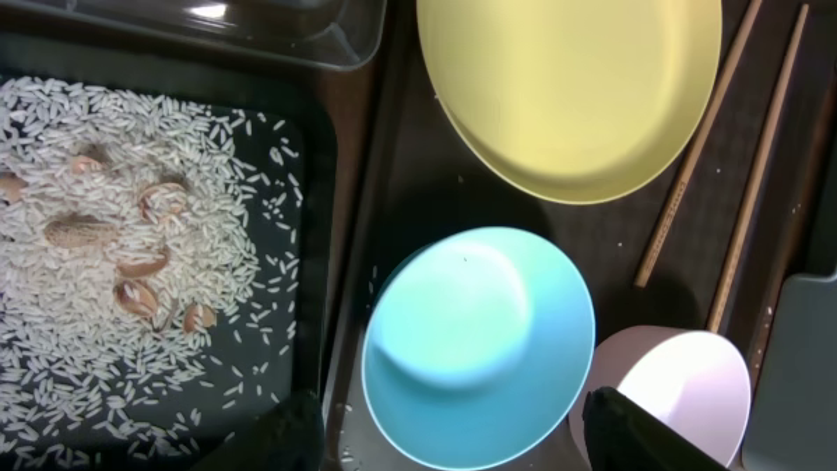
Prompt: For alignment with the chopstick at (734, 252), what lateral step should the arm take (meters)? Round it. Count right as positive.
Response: 0.20

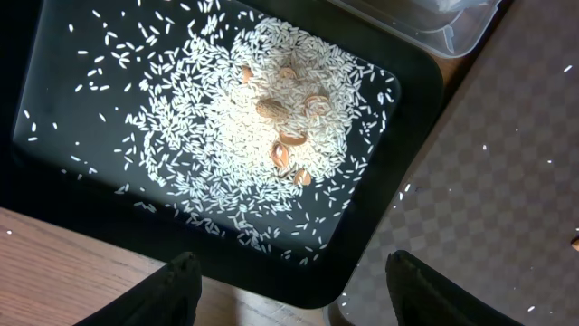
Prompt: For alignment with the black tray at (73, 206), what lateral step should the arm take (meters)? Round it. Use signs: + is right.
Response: -0.15

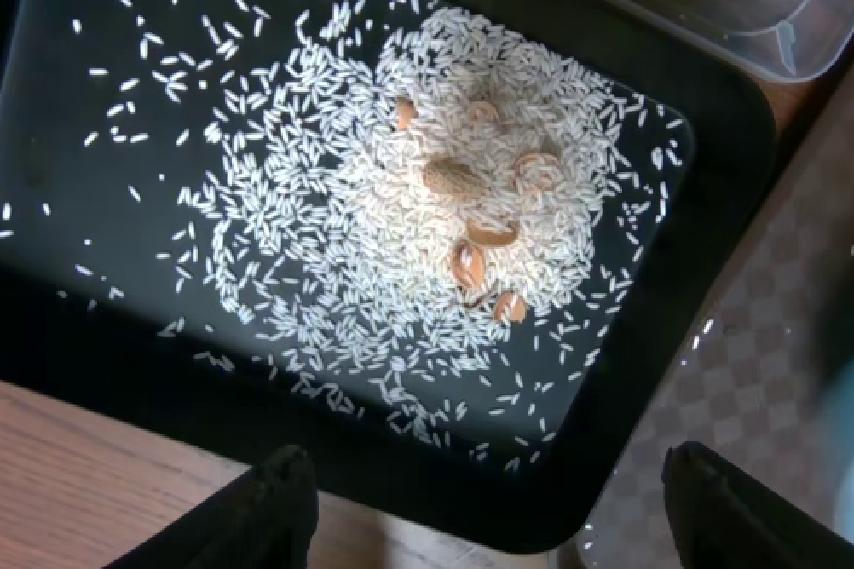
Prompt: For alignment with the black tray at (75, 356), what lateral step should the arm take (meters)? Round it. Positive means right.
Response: -0.15

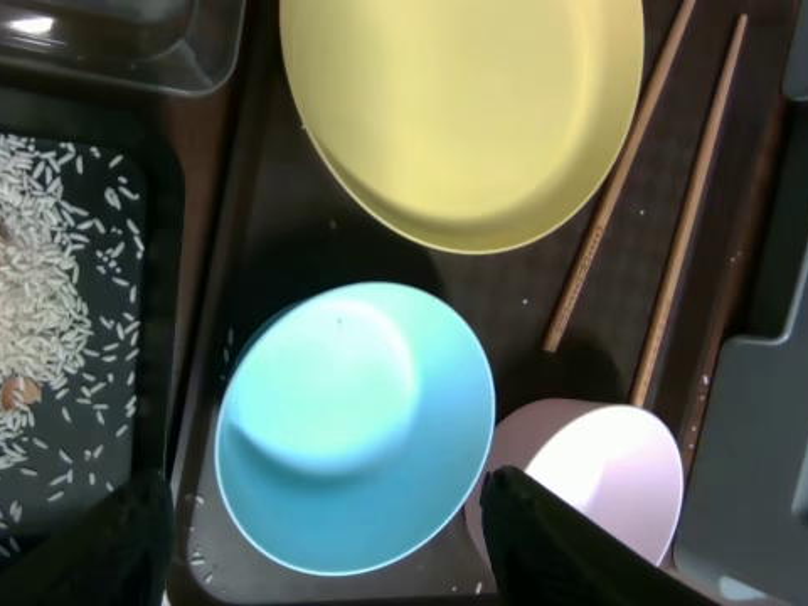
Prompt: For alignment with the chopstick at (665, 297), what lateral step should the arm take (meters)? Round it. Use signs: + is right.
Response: 0.20

